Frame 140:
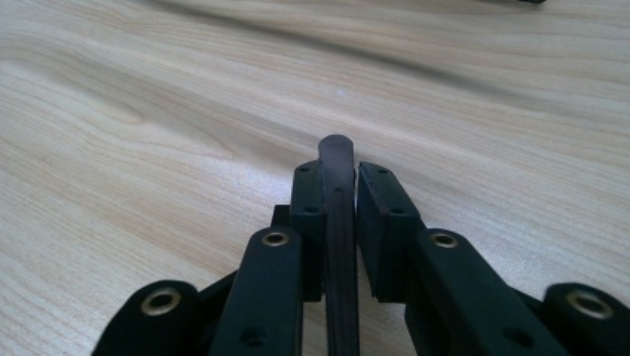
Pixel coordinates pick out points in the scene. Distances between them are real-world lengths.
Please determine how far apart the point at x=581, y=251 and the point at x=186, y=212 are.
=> 5.2in
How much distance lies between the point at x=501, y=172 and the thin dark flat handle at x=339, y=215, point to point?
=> 2.6in
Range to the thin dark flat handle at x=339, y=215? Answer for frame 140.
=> 3.7in
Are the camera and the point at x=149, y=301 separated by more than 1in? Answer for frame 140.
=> yes
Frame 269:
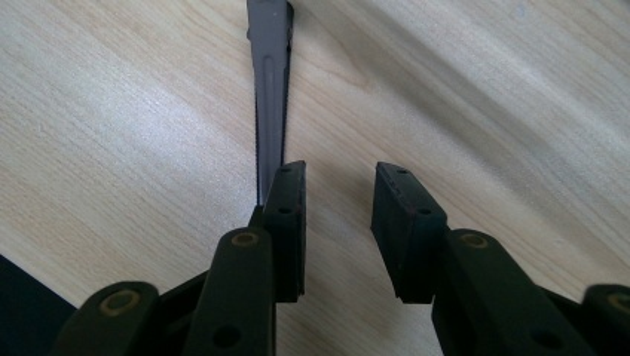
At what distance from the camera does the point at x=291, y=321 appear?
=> 4.8in
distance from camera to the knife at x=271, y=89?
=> 4.2in
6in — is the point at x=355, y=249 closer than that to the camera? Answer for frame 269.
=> yes
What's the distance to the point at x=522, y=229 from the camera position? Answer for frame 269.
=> 4.4in
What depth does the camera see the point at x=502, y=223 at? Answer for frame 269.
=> 4.4in
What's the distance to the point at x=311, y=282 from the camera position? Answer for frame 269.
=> 4.7in
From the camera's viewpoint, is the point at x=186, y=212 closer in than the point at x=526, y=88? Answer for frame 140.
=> yes
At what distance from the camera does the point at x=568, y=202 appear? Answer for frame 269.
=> 4.3in
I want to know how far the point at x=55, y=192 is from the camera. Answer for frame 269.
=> 4.7in
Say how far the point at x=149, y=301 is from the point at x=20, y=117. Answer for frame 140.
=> 5.8in
